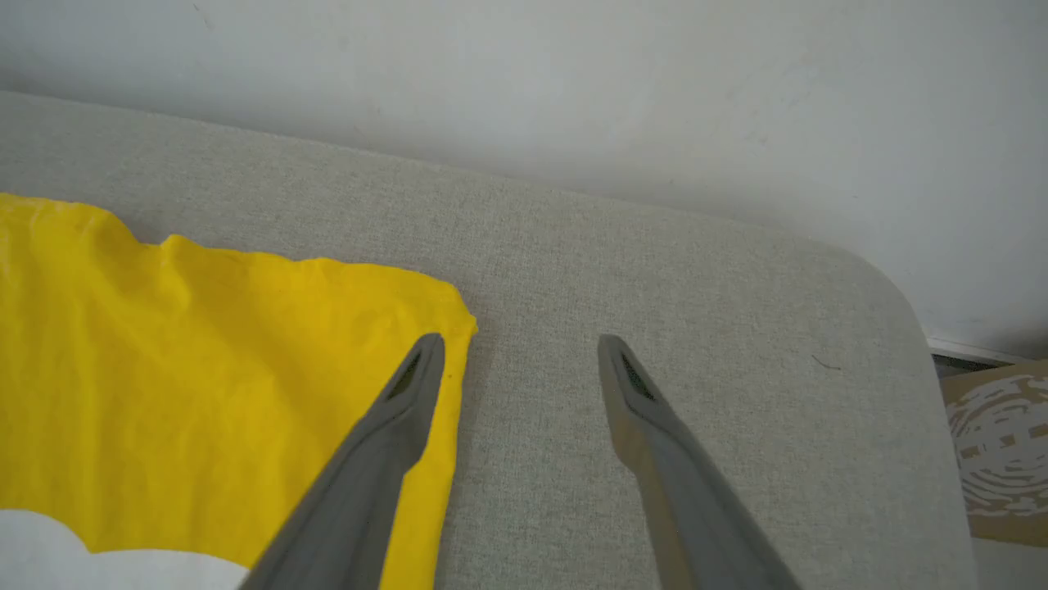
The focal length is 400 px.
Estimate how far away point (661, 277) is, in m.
0.252
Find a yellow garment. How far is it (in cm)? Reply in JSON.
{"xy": [201, 359], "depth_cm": 18.1}
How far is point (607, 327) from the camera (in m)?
0.229
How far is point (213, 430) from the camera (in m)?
0.173
